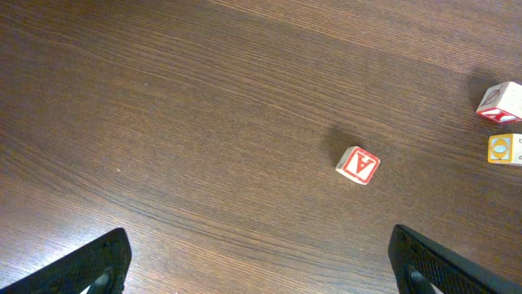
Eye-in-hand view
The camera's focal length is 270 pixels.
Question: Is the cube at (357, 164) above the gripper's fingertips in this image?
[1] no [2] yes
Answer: [2]

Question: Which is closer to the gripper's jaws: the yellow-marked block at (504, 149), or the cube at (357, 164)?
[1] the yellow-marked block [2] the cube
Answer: [2]

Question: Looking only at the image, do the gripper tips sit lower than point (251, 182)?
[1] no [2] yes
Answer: [2]

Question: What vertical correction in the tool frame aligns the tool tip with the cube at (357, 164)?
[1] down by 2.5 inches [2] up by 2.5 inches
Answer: [1]

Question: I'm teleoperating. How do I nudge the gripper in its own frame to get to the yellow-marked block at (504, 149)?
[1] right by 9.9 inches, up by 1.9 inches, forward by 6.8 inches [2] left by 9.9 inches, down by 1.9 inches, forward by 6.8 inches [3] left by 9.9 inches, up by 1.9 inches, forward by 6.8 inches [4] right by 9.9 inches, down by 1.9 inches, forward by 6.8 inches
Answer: [4]

